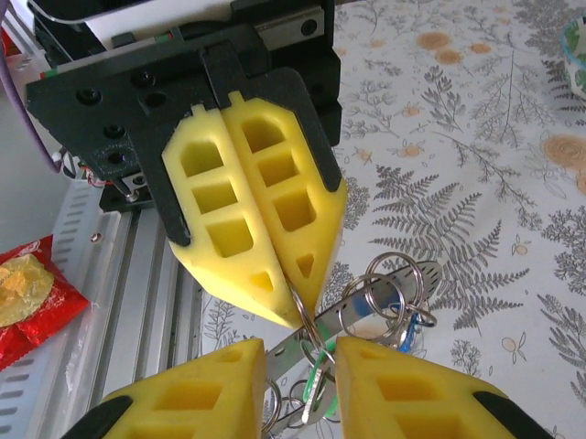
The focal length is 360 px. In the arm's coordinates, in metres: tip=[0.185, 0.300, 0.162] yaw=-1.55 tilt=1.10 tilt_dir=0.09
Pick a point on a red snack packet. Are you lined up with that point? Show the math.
Red snack packet: at (64, 302)
Going straight down, the gripper lands at: (330, 430)
Offset right in the image ≈ -0.196 m
Offset up in the image ≈ 0.088 m
Image right, in the arm's axes = (cos(yaw), sin(yaw)) = (cos(-1.55), sin(-1.55)) = (0.021, -1.000)
Image up, in the arm's axes = (-sin(yaw), cos(yaw)) = (1.000, 0.021)
Move = offset right · image right + offset up · image up = -0.196 · (0.021, -1.000) + 0.088 · (1.000, 0.021) = (0.084, 0.198) m
Goal = tip + move = (0.185, 0.300) + (0.084, 0.198) = (0.269, 0.498) m
Distance to move = √(0.084² + 0.198²) = 0.215 m
Lined up (within 0.02 m)? 0.215 ≥ 0.02, so no
